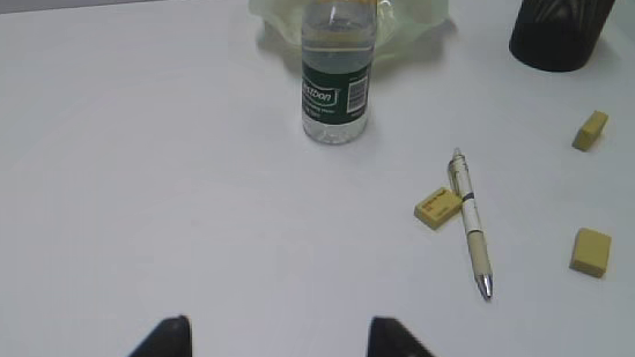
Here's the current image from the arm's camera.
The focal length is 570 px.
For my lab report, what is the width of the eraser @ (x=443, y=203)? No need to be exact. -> 2 centimetres
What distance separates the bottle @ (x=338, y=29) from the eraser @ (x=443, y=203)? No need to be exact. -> 16 centimetres
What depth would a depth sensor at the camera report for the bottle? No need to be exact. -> 43 centimetres
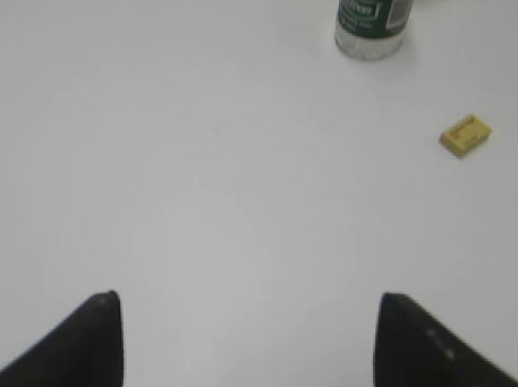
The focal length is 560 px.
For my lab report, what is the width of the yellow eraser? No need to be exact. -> 2 centimetres
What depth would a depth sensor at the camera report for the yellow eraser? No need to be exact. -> 42 centimetres
